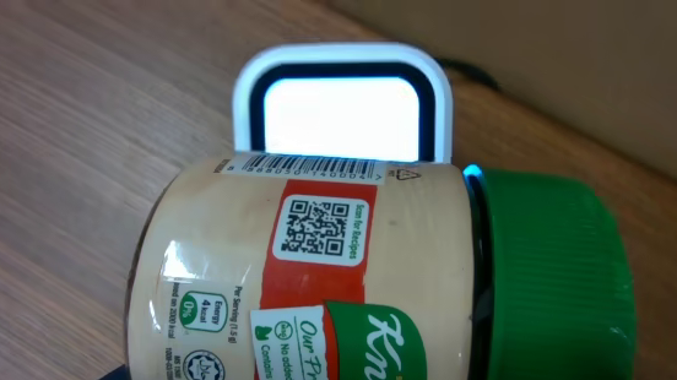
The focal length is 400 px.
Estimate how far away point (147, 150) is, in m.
0.246
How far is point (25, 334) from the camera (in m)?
0.228
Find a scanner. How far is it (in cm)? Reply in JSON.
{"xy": [340, 110], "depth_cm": 15.8}
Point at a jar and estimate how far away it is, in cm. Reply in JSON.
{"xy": [334, 305], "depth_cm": 6.2}
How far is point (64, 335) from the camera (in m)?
0.227
